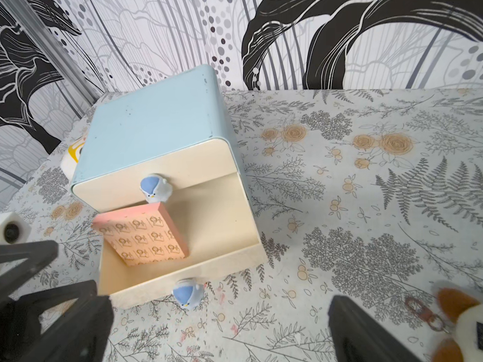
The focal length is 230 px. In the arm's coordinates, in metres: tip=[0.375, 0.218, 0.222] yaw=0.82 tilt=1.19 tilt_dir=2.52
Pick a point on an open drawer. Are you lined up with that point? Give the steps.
Open drawer: pixel (215, 227)
Going straight down, the gripper lands at: (277, 358)
Error right in the image ≈ -0.049 m
Error up in the image ≈ 0.114 m
Image right, in the arm's axes = (cos(yaw), sin(yaw)) = (cos(0.82), sin(0.82)) = (0.682, 0.731)
Image up, in the arm's axes = (-sin(yaw), cos(yaw)) = (-0.731, 0.682)
Move = error right × image right + error up × image up = -0.049 × (0.682, 0.731) + 0.114 × (-0.731, 0.682) = (-0.117, 0.042) m
Target = tip + move = (0.375, 0.218) + (-0.117, 0.042) = (0.258, 0.260) m
Distance to move = √((-0.117)² + 0.042²) = 0.124 m
Lined up (within 0.02 m)? 0.124 ≥ 0.02, so no
